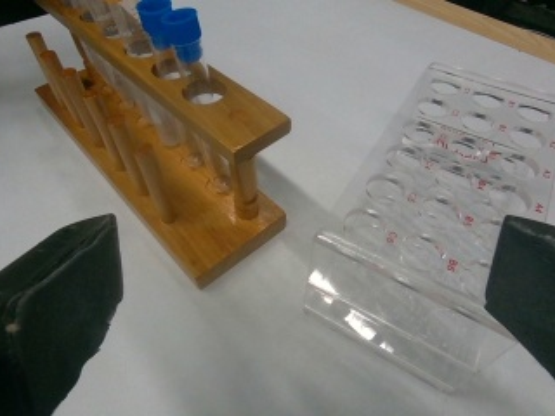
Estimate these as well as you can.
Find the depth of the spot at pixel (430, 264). 14.7 centimetres.
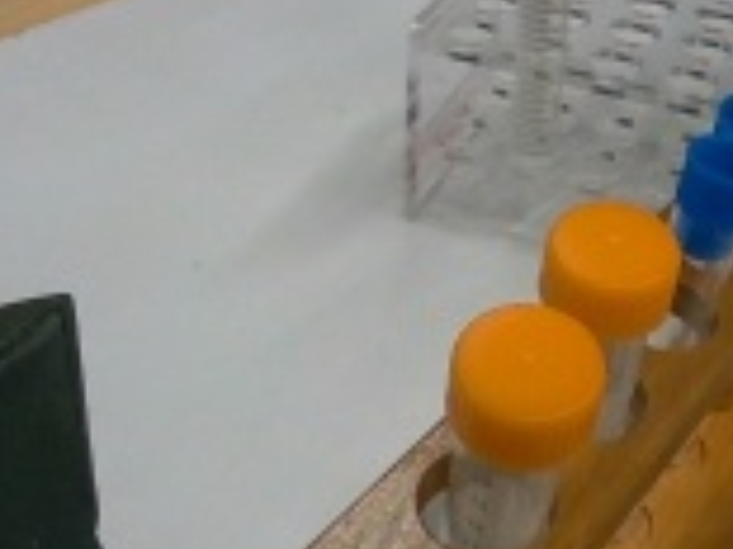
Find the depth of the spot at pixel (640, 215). 15.7 centimetres.
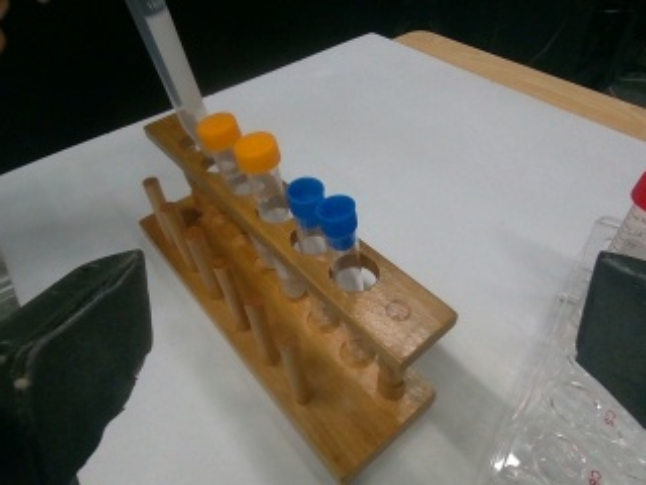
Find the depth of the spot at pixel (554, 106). 45.1 centimetres.
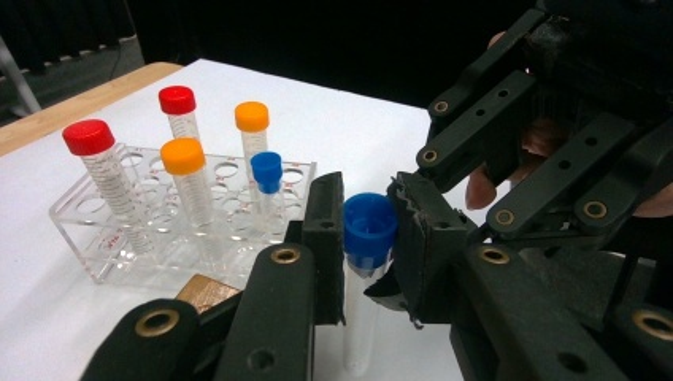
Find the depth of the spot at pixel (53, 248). 27.4 centimetres.
